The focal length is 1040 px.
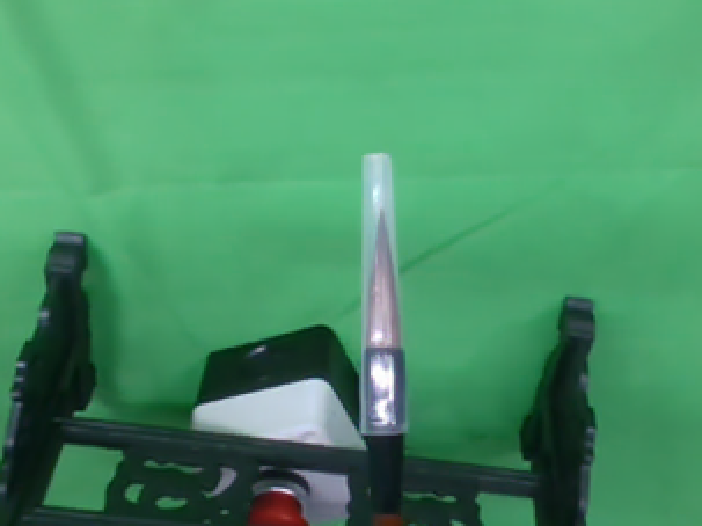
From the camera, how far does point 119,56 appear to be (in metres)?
0.433

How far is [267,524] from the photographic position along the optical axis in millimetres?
465

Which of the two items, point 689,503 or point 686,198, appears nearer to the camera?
point 686,198

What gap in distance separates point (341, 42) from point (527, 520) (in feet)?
0.927

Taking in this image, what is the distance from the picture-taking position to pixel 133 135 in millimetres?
458

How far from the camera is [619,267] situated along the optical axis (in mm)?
492

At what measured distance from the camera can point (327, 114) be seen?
1.458ft

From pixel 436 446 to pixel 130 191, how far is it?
228 millimetres

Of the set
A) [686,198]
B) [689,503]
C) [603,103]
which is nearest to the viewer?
[603,103]

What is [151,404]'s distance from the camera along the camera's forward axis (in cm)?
57.6

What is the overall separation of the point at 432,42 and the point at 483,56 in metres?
0.022

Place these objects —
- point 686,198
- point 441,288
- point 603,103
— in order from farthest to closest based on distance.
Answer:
1. point 441,288
2. point 686,198
3. point 603,103

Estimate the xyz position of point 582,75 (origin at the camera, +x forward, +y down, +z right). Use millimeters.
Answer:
(425, -77, 95)

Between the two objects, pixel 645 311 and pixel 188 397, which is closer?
pixel 645 311

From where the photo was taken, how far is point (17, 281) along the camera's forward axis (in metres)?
0.520

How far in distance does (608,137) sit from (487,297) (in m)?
0.106

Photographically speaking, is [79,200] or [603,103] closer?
[603,103]

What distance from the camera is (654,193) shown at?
46.1cm

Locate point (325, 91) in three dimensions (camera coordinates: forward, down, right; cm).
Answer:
(43.8, -7.1, -1.0)

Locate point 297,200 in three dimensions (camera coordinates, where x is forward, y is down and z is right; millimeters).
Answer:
(477, -28, -24)

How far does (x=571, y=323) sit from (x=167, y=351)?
20.7 centimetres

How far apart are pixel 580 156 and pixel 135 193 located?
19.9 centimetres

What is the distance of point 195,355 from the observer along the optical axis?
54.8 cm
